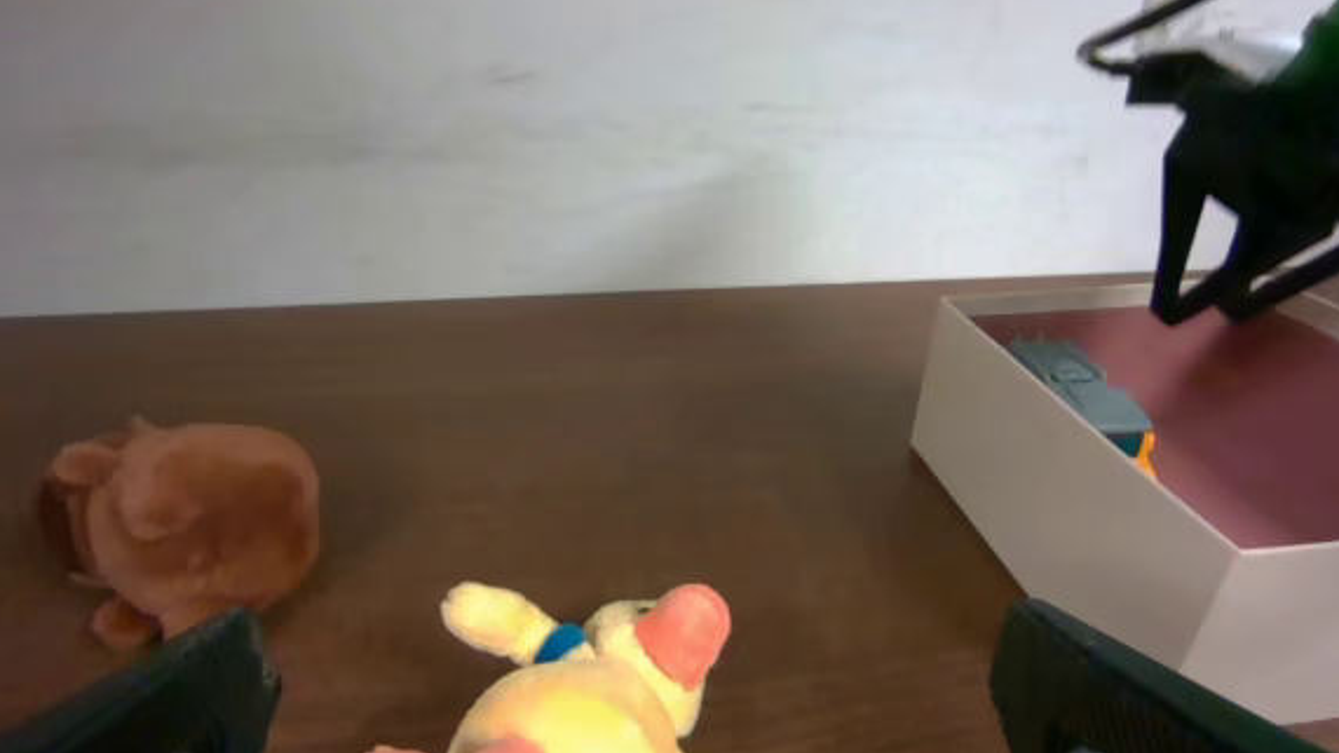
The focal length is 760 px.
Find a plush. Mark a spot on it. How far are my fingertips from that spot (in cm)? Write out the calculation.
Where the fingertips would meet: pixel (633, 643), depth: about 9.5 cm
Plush: pixel (181, 505), depth: about 28.7 cm
Ahead = object depth - fingertip depth = 28.7 - 9.5 = 19.2 cm
Right of the fingertips: about -17.4 cm
Down from the fingertips: about 1.6 cm
Distance = sqrt(ahead^2 + right^2 + down^2) = sqrt(19.2^2 + (-17.4)^2 + 1.6^2) = 26.0 cm
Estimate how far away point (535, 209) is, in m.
0.571
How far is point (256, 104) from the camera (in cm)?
51.6
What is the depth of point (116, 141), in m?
0.519
